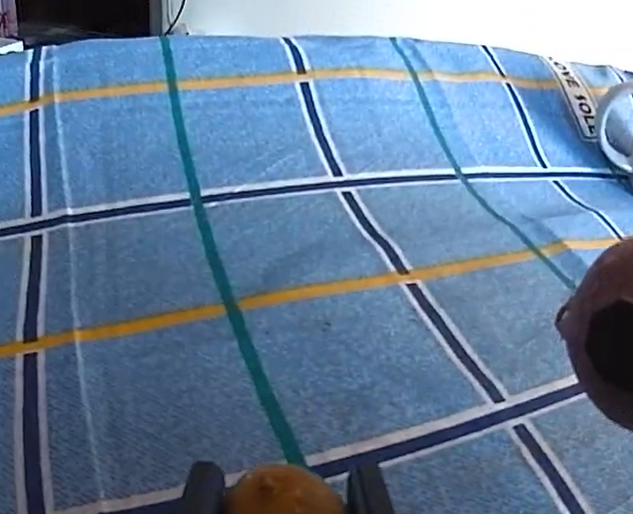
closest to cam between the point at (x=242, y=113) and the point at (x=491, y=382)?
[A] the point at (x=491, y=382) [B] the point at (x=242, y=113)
A
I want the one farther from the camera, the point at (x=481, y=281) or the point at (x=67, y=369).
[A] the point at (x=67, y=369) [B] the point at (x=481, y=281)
B
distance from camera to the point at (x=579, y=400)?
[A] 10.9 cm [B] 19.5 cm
B
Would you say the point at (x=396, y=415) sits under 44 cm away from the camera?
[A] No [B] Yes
B
